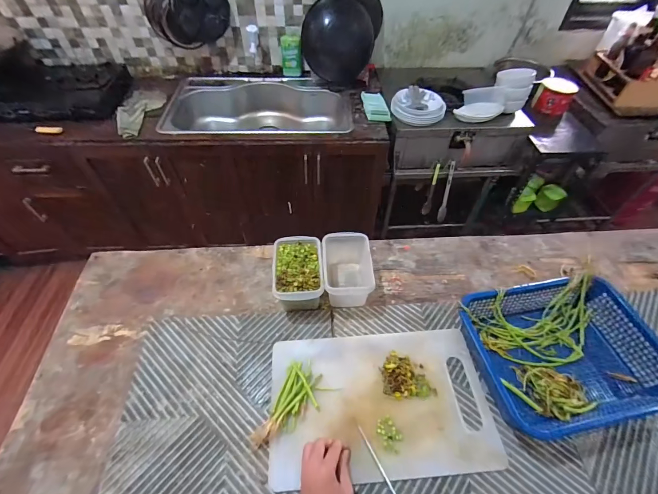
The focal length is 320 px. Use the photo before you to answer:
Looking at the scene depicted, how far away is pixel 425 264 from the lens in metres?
0.80

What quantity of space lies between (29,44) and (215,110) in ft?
2.79

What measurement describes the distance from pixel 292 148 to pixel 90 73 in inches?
41.27

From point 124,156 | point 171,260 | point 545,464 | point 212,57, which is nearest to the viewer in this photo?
point 545,464

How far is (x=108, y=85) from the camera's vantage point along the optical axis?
1.41m

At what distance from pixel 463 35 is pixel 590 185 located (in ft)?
3.28

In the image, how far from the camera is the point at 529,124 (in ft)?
4.36

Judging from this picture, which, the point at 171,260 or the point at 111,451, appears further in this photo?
the point at 171,260

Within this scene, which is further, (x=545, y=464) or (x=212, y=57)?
(x=212, y=57)

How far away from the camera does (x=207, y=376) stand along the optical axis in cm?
62.5

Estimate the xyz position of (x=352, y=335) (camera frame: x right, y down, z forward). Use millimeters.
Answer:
(51, 188, 682)

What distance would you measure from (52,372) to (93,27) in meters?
1.62

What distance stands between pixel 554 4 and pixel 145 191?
202.5 centimetres

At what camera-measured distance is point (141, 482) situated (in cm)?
52.2

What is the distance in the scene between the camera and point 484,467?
53.0cm

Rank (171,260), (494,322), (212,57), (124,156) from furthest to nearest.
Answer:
(212,57)
(124,156)
(171,260)
(494,322)

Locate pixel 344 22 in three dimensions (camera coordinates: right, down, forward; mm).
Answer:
(67, -979, 1397)

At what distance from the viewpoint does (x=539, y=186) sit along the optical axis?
1.54 m

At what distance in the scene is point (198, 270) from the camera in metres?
0.80

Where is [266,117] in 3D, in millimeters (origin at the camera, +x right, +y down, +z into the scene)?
(-325, -671, 1652)

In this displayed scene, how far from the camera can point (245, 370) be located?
0.64 meters

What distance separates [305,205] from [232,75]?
2.599ft

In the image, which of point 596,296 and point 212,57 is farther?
point 212,57
